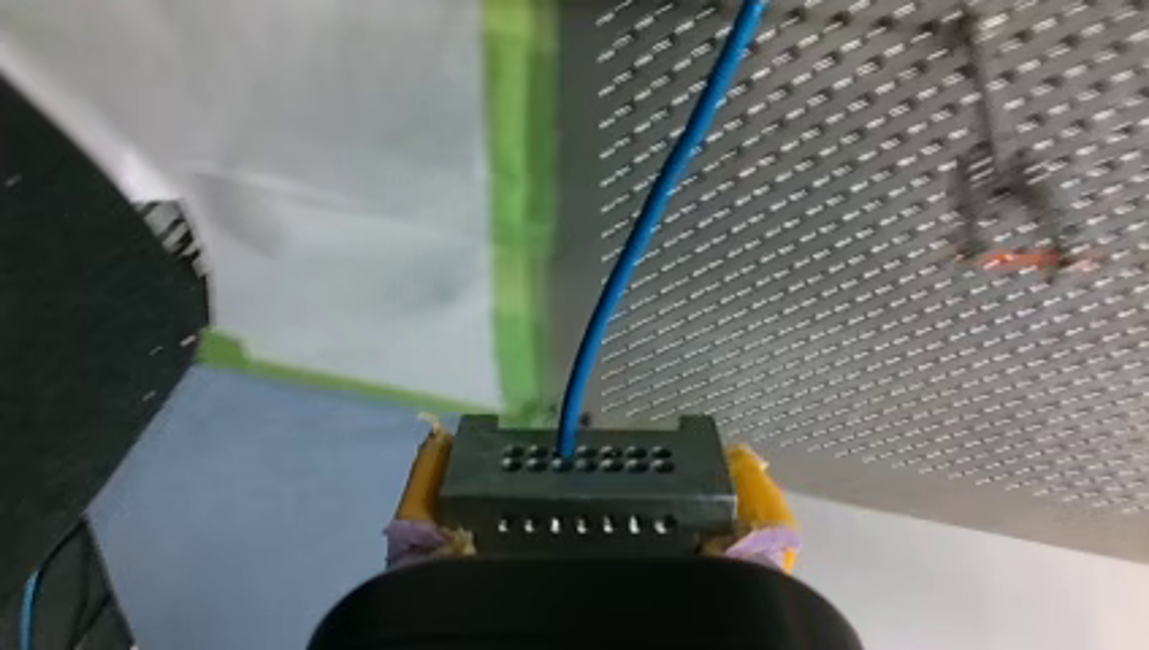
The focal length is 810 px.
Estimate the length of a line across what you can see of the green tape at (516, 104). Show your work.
Physical size ~ 4.0 cm
Opposite edges: (494, 209), (554, 209)
Size in pixels = 554 - 494 = 60 px
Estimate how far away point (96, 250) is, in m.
0.605
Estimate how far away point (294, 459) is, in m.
0.828
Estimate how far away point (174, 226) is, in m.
0.654
